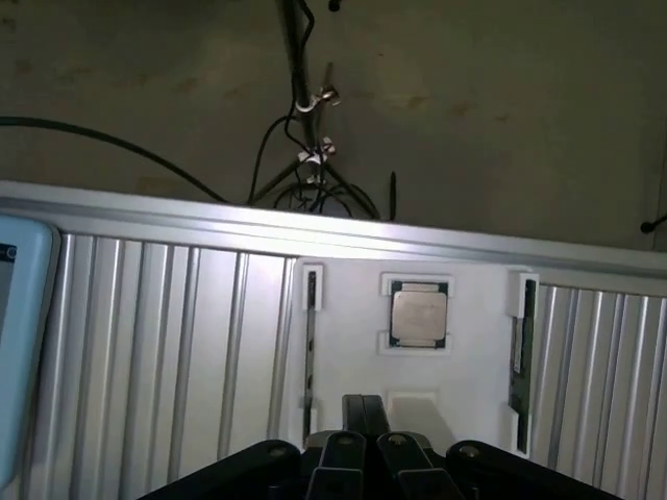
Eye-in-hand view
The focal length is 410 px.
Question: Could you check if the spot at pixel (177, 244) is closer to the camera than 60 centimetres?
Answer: yes

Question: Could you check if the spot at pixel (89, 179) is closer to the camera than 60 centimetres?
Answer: no

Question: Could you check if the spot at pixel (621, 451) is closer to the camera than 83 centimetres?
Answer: yes

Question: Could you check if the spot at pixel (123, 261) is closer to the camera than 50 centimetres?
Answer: yes

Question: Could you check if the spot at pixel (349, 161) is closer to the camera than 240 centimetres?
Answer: yes

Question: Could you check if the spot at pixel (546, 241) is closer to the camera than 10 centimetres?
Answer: no

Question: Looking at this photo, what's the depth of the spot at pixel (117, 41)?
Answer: 118.1 centimetres

